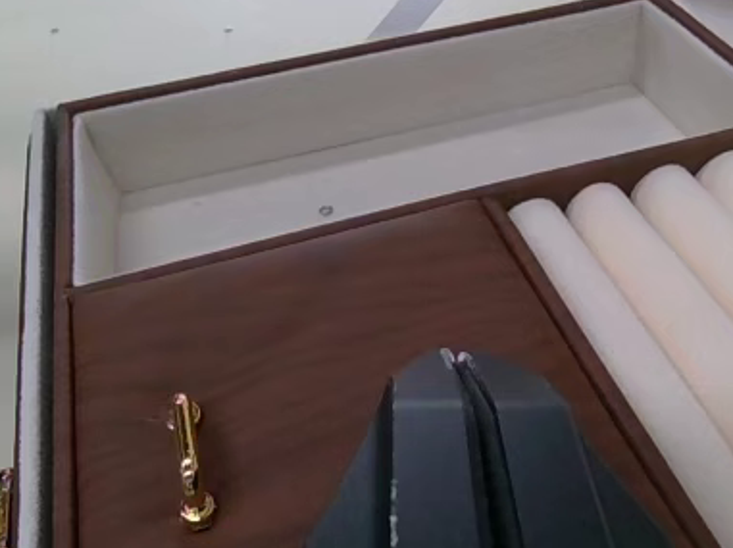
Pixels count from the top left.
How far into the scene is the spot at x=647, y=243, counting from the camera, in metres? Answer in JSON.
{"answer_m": 0.142}
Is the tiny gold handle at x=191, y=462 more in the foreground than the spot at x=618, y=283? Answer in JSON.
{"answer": true}
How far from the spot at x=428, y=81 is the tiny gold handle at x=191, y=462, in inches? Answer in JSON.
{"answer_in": 4.9}
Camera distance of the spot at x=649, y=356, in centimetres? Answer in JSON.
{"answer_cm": 11.9}
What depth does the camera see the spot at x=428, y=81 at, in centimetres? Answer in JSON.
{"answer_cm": 19.6}
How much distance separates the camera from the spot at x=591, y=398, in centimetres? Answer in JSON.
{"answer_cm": 11.2}
